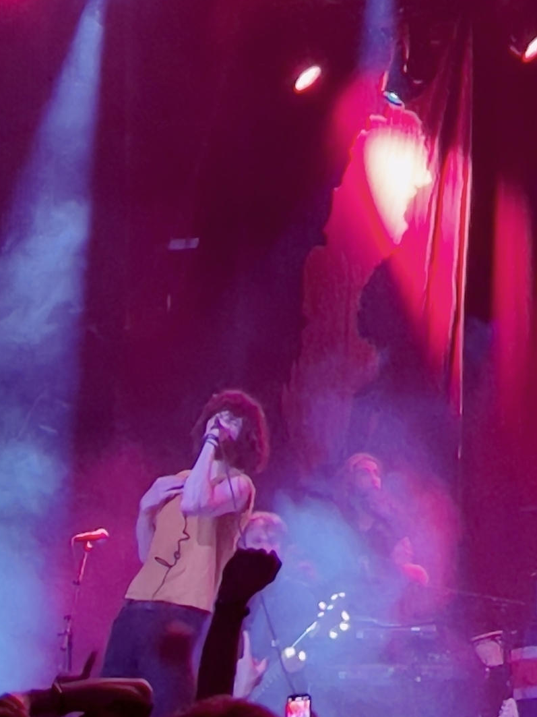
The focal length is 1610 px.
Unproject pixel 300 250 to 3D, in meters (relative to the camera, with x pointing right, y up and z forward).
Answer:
(0.22, 0.73, 10.89)

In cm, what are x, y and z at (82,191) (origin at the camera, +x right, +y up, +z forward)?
(-126, 114, 1089)

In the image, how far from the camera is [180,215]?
1092 cm

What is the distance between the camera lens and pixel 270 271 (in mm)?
10923

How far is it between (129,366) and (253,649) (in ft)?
7.18

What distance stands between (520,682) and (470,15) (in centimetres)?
440

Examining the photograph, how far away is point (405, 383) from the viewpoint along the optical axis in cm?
1057

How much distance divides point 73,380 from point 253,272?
1427mm

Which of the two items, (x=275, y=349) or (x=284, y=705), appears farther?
(x=275, y=349)

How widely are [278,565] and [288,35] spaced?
8.16m

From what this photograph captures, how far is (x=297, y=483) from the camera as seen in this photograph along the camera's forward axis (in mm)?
10656

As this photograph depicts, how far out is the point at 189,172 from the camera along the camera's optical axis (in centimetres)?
1090

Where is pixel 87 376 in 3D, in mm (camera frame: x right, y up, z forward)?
(-1232, -123, 10928)

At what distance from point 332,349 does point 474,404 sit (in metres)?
1.02

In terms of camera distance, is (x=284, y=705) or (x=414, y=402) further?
(x=414, y=402)

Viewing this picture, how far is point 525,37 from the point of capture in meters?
10.4

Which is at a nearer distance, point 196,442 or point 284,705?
point 284,705

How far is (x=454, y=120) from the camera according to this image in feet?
34.9

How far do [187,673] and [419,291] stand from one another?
4.11m

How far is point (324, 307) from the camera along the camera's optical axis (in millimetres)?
10842

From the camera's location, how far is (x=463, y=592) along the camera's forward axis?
998cm
